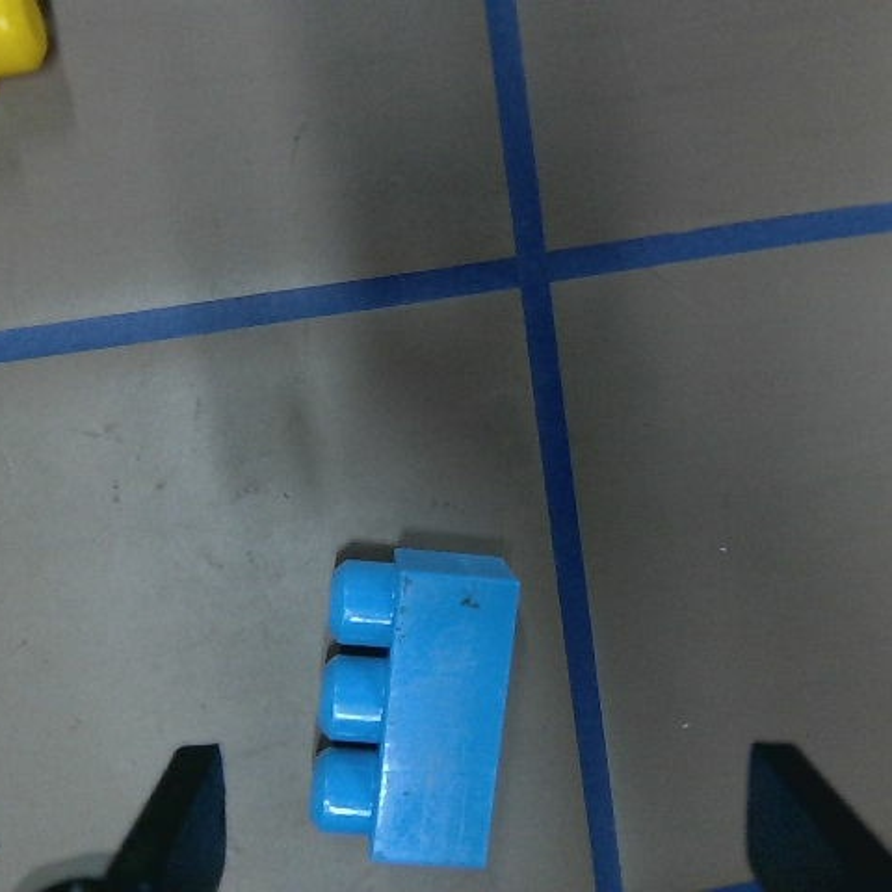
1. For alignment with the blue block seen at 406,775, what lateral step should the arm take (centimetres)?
1.9 centimetres to the left
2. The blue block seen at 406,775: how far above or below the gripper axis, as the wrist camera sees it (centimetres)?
5.6 centimetres down
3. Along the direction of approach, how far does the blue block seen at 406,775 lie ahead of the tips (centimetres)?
10.2 centimetres
